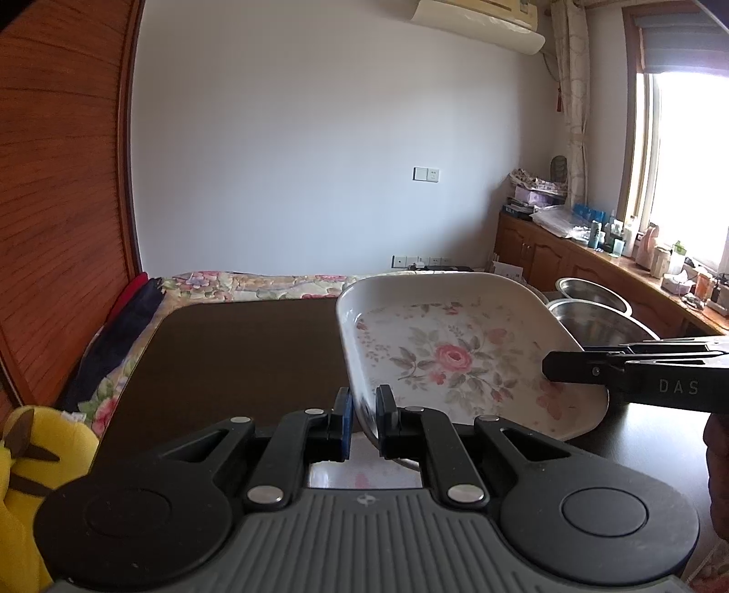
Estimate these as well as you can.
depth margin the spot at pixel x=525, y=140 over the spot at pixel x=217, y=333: 5.6 ft
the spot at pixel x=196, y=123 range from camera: 5.7 ft
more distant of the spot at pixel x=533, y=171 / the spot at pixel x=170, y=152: The spot at pixel x=533, y=171
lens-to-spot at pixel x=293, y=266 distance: 7.6 ft
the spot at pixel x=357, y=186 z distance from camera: 7.0 ft
